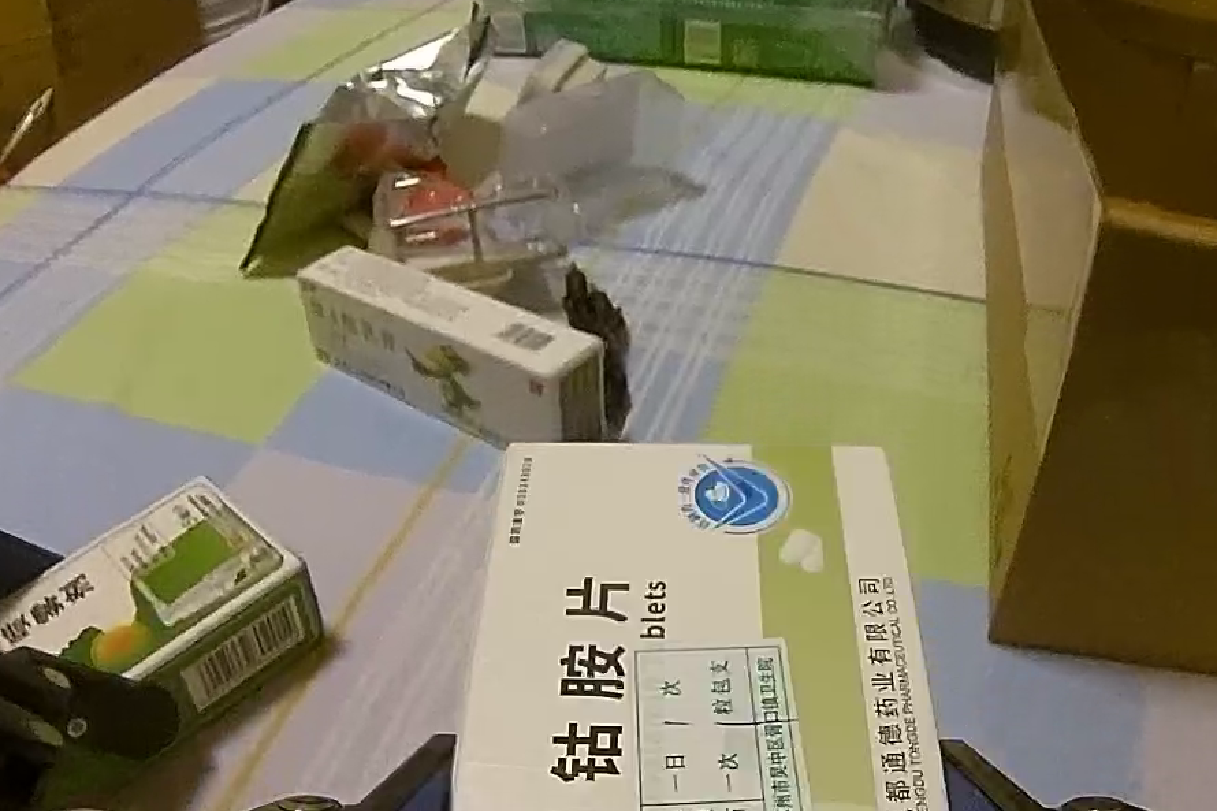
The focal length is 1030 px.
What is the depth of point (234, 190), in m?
0.493
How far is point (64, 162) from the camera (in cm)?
53.7
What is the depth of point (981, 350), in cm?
38.9
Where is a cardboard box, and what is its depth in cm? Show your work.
Pixel: (696, 785)
Edge pixels: (457, 753), (938, 756)
Size in the image = sqrt((938 - 457)^2 + (756 - 753)^2) = 481 px
Physical size: about 6.2 cm
Distance = focal length * physical size / size in the image = 1030 * 6.2 / 481 = 13.3 cm
